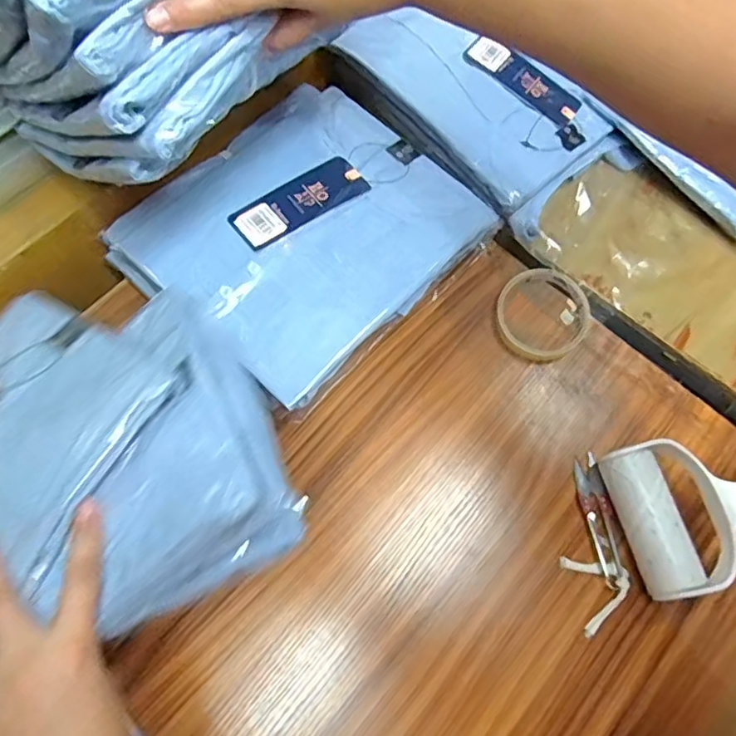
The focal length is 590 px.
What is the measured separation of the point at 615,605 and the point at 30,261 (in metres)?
0.529

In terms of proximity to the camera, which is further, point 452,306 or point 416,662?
point 452,306

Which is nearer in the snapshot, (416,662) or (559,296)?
(416,662)

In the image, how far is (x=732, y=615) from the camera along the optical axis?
17.71 inches

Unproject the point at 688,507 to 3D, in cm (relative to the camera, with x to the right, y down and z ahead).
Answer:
(26.4, 11.5, 48.4)

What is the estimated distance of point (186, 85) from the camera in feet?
1.062

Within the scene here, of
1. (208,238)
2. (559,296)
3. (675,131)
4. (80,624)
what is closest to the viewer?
(675,131)

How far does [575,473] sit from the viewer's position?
0.486 metres

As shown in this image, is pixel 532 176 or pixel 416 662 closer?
pixel 416 662

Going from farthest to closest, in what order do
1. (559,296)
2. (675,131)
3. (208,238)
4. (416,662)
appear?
(559,296) > (208,238) > (416,662) > (675,131)

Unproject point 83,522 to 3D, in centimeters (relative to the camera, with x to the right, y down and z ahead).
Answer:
(-15.8, 8.6, 32.5)

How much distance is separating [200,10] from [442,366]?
315 mm

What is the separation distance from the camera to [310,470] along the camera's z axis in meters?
0.467

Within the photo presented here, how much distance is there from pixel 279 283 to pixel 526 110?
0.931 feet

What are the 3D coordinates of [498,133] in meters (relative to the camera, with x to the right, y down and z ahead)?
(0.118, -0.212, 0.530)

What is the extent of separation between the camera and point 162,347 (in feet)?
1.257

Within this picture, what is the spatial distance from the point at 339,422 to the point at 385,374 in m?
0.058

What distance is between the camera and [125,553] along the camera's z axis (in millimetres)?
310

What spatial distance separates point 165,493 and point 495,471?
0.273 metres

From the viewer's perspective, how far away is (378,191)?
509 mm

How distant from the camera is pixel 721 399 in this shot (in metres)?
0.521

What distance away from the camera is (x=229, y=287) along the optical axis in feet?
1.527

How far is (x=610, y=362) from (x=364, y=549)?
0.272 meters
